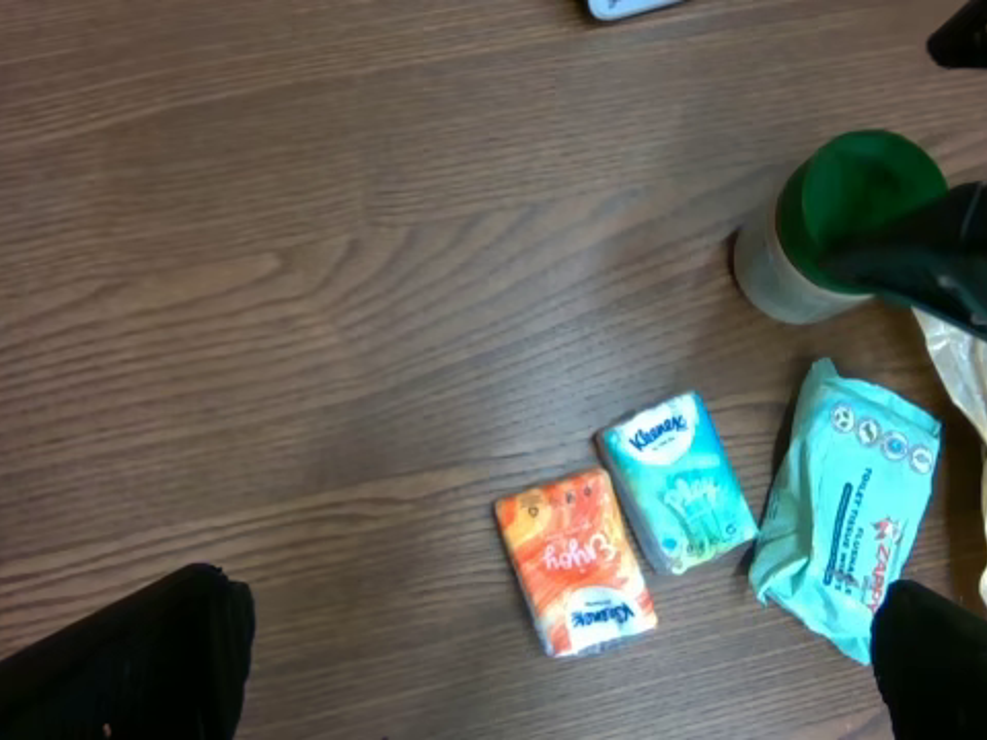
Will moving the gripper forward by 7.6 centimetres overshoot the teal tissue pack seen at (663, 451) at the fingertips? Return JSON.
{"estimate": false}

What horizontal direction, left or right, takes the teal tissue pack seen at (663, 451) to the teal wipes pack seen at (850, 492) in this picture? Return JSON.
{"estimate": "right"}

